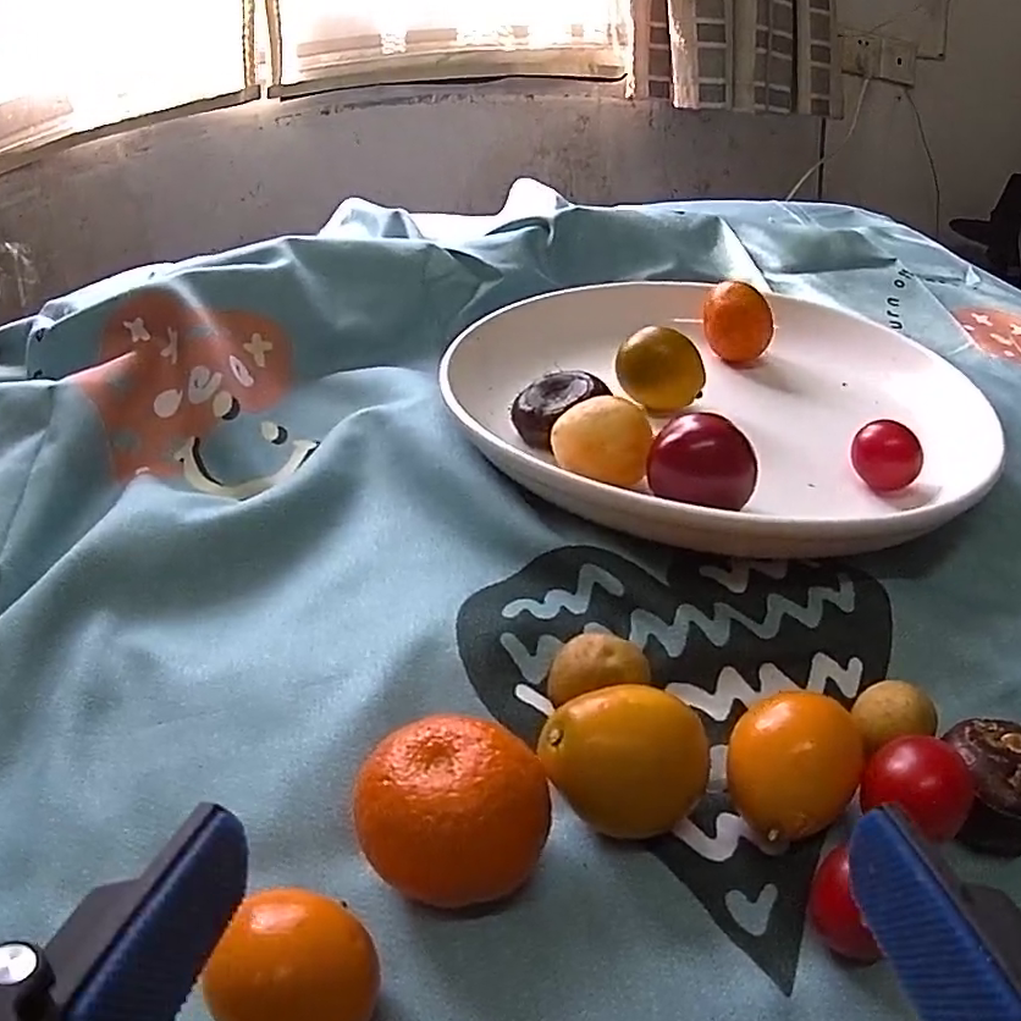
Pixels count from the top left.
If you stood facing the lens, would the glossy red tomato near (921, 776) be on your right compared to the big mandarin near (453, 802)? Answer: No
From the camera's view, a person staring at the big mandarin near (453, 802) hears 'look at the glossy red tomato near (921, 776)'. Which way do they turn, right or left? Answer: Right
